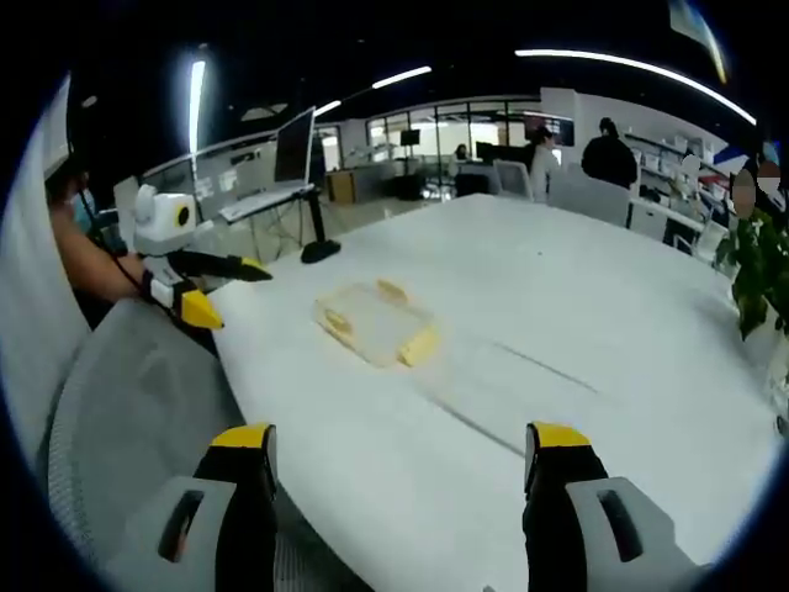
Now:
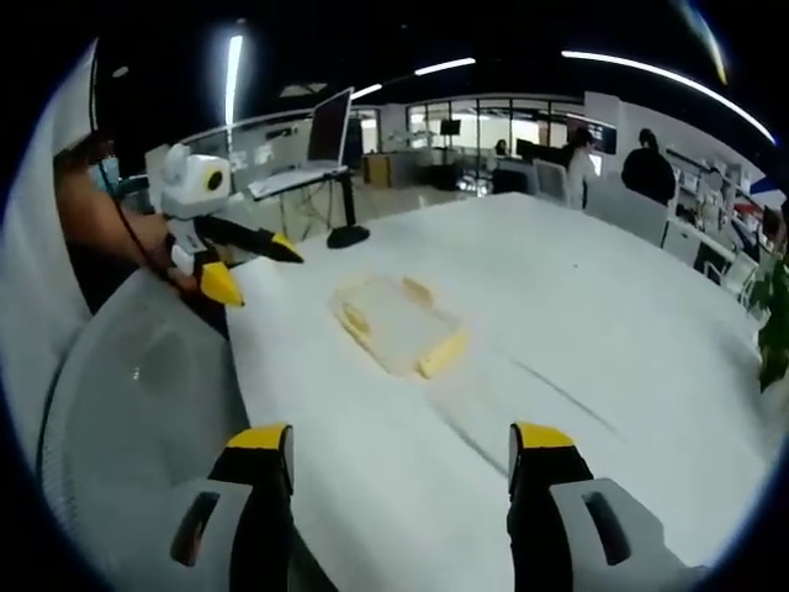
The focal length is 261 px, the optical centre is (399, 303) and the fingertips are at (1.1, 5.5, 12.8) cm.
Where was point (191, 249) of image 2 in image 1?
[169, 281]
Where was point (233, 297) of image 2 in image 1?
[213, 321]
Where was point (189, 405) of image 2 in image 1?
[186, 414]
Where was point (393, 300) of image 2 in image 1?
[370, 302]
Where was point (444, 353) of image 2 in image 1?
[422, 343]
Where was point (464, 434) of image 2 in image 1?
[454, 412]
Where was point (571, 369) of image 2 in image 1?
[549, 345]
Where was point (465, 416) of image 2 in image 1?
[452, 396]
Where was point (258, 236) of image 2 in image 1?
[228, 262]
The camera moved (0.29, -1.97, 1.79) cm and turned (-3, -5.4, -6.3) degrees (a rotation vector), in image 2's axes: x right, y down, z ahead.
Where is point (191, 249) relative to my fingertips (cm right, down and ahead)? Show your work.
In image 1: (169, 281)
Lens distortion: too large to triangulate
Depth by eye ≈ 18.6 cm
Right of the camera ≈ -19.8 cm
Down from the camera ≈ -5.1 cm
Offset = (right, down, depth) - fingertips = (-19.8, -5.1, 18.6) - (1.1, 5.5, 12.8) = (-20.9, -10.6, 5.8) cm
Between the fingers? no
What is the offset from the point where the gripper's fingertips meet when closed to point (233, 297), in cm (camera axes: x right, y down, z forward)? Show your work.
In image 1: (213, 321)
Lens distortion: too large to triangulate
Depth by eye ≈ 19.3 cm
Right of the camera ≈ -14.4 cm
Down from the camera ≈ -0.5 cm
Offset = (right, down, depth) - fingertips = (-14.4, -0.5, 19.3) - (1.1, 5.5, 12.8) = (-15.5, -6.0, 6.5) cm
Between the fingers? no
